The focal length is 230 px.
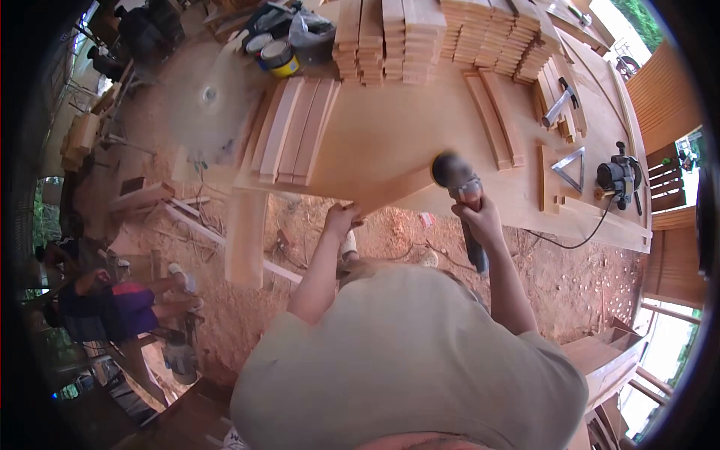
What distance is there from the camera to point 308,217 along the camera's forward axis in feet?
4.707

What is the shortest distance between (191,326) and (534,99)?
2399mm

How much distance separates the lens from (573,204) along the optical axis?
51.6cm

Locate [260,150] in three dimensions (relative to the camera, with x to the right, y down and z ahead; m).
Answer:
(-0.299, -0.207, 0.618)

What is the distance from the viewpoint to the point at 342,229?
558mm

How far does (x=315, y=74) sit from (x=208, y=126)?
38.4 centimetres

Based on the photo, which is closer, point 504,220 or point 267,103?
point 504,220

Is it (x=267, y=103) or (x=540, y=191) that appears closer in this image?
(x=540, y=191)

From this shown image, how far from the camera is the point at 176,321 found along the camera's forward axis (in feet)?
4.104

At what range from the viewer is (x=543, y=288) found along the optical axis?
1.210m

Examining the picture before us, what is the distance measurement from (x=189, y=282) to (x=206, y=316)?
1.016 feet

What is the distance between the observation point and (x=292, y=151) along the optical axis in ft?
2.035

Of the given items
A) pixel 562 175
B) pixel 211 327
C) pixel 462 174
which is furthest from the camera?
pixel 211 327

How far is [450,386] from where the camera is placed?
17.1 centimetres

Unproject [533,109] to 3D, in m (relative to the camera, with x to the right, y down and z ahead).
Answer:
(0.594, -0.379, 0.552)

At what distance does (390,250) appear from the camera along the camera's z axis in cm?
136.8

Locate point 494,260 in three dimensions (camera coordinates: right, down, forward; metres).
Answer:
(0.269, 0.081, 0.403)

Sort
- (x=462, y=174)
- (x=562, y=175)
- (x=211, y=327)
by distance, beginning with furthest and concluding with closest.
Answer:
(x=211, y=327) > (x=562, y=175) > (x=462, y=174)

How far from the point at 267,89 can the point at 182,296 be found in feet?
5.566

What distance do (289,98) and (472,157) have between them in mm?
591

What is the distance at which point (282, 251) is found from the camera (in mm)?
1426

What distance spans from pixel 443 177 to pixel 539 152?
41.1 cm

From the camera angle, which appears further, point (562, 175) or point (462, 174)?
point (562, 175)
